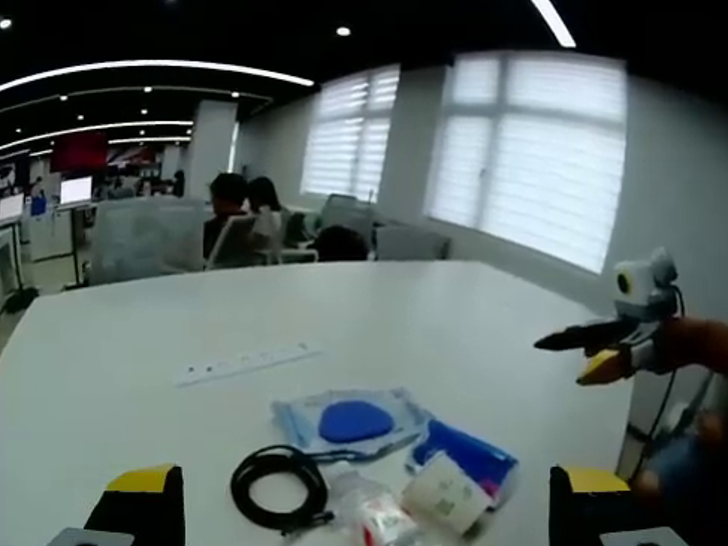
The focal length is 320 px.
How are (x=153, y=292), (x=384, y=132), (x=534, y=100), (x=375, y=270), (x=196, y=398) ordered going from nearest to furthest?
1. (x=196, y=398)
2. (x=153, y=292)
3. (x=375, y=270)
4. (x=534, y=100)
5. (x=384, y=132)

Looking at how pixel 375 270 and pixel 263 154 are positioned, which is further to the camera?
pixel 263 154

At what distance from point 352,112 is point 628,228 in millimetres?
3214

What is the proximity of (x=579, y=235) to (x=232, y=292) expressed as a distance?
2065mm

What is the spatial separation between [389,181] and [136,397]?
3026 millimetres

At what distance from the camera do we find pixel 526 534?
0.788 feet

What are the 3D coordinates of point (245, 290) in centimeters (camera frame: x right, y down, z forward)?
(-33.4, 4.4, 85.5)

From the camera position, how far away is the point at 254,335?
2.046 feet

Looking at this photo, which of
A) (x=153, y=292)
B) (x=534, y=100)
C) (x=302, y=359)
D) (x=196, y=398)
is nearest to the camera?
(x=196, y=398)

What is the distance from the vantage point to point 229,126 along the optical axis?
4.688m

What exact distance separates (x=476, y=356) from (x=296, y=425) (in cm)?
44.7

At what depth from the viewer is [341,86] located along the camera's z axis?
12.138 ft

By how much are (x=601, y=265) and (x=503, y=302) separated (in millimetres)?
1201

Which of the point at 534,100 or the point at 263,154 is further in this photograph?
the point at 263,154

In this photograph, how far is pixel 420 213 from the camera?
2.845 meters

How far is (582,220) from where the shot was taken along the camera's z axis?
175.2cm

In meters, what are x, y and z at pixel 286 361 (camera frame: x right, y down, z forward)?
(-0.145, 0.159, 0.554)

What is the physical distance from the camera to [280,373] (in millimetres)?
518

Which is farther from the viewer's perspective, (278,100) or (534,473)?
(278,100)

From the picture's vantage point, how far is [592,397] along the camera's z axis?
0.540m

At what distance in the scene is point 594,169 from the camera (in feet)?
5.409

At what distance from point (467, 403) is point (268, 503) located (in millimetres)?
371

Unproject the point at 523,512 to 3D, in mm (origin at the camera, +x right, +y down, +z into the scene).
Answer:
(201, 294, 275)
